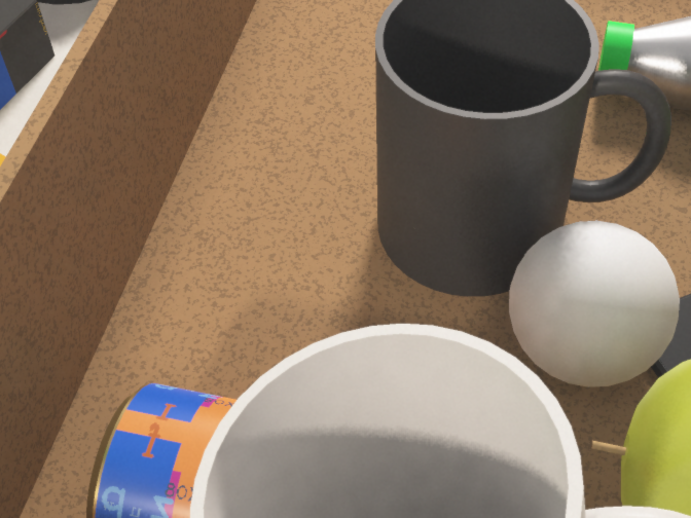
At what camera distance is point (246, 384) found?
445 millimetres

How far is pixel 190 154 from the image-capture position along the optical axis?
0.527 m

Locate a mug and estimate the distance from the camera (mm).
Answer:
[491,164], 401 mm

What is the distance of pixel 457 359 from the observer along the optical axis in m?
0.253

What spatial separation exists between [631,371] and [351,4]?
284mm

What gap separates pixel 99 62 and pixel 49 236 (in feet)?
0.233

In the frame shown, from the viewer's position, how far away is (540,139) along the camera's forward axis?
1.296 ft

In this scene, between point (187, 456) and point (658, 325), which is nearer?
point (187, 456)

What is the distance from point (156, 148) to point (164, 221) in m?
0.036

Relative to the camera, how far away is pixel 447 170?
0.408m

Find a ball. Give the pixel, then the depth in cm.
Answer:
(593,303), 39.2 cm

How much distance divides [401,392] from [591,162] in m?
0.278

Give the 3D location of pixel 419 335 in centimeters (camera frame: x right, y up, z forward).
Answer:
(1.7, -1.8, 25.1)

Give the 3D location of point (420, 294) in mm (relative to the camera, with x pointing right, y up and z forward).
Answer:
(33, -16, 471)

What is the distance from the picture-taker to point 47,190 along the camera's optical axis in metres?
0.388

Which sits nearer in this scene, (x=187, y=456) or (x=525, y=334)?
(x=187, y=456)

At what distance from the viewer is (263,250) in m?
0.489

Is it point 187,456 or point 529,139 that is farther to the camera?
point 529,139

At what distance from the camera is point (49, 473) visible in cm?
42.3
